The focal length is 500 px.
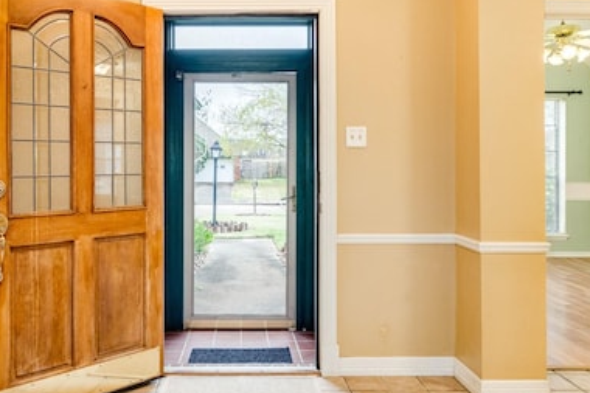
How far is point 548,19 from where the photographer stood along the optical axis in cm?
318

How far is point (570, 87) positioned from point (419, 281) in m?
5.23

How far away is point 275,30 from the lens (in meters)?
3.75

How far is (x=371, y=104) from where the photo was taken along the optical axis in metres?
3.03

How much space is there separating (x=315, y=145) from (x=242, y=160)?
3.51 ft

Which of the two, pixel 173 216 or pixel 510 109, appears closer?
pixel 510 109

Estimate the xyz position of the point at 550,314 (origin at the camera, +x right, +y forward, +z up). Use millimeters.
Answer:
(2108, 4502, -971)

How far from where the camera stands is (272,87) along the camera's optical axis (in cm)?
393

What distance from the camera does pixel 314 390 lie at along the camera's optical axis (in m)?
2.86

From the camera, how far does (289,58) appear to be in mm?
3813

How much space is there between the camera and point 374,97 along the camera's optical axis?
119 inches

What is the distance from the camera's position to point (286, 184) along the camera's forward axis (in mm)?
3969

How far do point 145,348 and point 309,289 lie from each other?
1.44 meters

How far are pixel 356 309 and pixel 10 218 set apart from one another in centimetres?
198

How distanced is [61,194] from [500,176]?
7.63 feet

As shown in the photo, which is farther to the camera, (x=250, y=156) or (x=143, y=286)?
(x=250, y=156)

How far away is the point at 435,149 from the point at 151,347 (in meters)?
2.04

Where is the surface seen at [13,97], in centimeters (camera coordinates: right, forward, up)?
(-137, 229, 48)

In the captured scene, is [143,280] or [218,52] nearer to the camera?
[143,280]

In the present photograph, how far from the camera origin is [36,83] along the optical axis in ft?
7.80

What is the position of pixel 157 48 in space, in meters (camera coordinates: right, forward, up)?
(-0.81, 2.81, 0.86)
